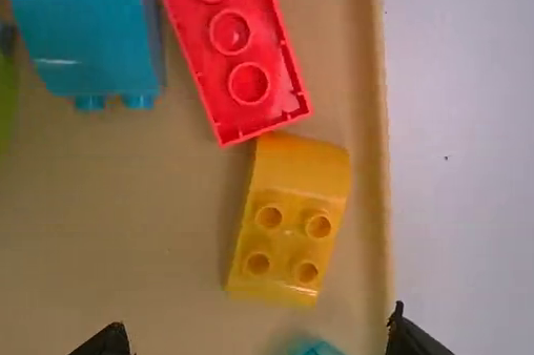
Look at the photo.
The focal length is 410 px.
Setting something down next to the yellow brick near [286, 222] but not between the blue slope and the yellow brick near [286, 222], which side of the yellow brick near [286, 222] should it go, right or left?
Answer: Right
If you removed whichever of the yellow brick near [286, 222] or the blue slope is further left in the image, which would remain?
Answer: The yellow brick
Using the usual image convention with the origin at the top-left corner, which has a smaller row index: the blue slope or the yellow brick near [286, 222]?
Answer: The blue slope
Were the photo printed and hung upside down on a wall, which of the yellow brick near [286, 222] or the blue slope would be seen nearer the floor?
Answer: The blue slope
